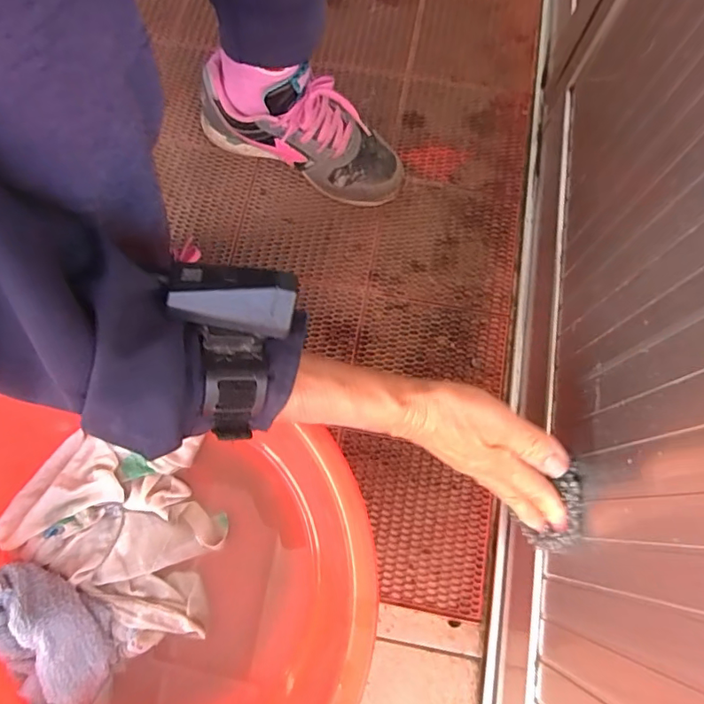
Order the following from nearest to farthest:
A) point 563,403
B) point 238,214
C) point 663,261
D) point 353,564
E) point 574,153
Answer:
point 663,261 < point 353,564 < point 563,403 < point 574,153 < point 238,214

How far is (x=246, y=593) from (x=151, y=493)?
0.397 ft

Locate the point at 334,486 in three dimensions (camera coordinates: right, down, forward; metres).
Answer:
(-0.014, 0.099, 0.372)

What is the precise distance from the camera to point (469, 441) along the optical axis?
1.084ft

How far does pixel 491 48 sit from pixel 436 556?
24.01 inches

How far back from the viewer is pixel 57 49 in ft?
0.509

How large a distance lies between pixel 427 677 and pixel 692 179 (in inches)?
16.65

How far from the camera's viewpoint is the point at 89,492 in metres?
0.436

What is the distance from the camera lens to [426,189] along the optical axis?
23.37 inches

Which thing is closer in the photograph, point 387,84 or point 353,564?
point 353,564

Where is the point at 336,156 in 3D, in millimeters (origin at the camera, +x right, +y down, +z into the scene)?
(-18, -201, 534)

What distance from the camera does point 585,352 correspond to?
0.404 metres

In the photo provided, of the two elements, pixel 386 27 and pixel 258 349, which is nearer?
pixel 258 349

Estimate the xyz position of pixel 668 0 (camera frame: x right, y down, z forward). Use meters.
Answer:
(0.219, -0.244, 0.380)

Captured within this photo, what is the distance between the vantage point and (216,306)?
271 millimetres

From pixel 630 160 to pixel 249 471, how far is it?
394 millimetres

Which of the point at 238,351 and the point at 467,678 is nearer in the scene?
the point at 238,351

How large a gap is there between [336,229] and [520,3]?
0.407 metres

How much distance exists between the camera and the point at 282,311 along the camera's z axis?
277 mm

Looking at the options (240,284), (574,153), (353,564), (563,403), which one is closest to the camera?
(240,284)

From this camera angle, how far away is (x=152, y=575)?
0.429m

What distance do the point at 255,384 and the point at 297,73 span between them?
34.5 centimetres

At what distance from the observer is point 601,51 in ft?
1.603
